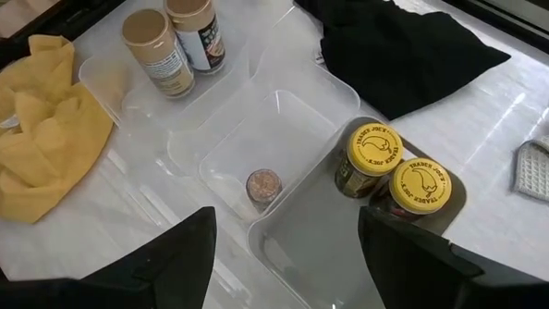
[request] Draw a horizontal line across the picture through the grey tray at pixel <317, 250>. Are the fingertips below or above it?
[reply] In the picture, the fingertips are above the grey tray at pixel <317, 250>.
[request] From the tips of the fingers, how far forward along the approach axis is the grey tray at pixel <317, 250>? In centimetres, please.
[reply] About 20.3 centimetres, forward only.
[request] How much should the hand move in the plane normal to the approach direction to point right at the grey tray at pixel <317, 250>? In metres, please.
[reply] The gripper should go 0.054 metres right and 0.160 metres down.
